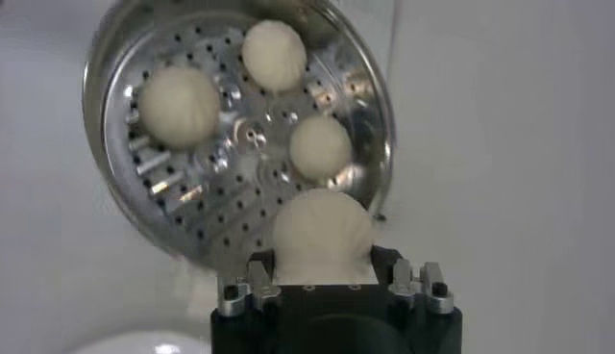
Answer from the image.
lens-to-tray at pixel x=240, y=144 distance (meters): 0.351
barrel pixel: Barrel not visible
